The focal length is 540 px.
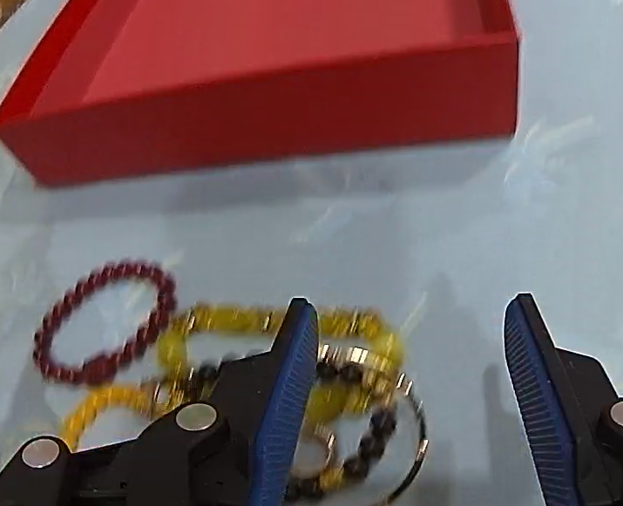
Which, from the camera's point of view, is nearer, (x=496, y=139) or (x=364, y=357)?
(x=364, y=357)

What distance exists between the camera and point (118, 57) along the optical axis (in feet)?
1.02

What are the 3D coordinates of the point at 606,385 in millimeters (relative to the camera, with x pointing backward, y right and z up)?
(-82, 50, -25)

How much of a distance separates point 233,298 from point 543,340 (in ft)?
0.42

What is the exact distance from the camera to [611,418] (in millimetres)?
72

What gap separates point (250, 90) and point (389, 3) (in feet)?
0.41

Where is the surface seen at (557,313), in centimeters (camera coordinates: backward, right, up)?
(-16.2, 7.9, -2.2)

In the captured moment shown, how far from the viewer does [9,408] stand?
0.671 ft

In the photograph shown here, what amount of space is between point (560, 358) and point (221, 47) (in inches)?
10.01

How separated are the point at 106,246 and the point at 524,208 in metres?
0.18

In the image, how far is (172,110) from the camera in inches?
7.94

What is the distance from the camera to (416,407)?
162 mm

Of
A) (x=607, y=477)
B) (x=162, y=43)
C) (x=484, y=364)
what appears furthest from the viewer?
(x=162, y=43)

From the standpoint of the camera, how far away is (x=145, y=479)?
71mm

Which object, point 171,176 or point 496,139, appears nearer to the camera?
point 496,139

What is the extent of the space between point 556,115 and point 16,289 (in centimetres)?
26.0

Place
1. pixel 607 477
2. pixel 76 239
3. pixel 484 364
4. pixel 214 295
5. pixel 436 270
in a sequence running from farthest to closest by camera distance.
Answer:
pixel 76 239 > pixel 214 295 > pixel 436 270 > pixel 484 364 > pixel 607 477

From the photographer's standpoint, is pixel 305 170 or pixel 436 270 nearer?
pixel 436 270

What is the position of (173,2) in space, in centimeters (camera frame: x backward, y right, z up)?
(-32.9, -9.9, 16.4)

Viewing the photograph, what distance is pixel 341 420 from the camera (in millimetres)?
167

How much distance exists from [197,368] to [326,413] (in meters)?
0.05

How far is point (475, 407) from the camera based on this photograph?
0.513 ft

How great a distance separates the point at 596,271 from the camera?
0.539 feet
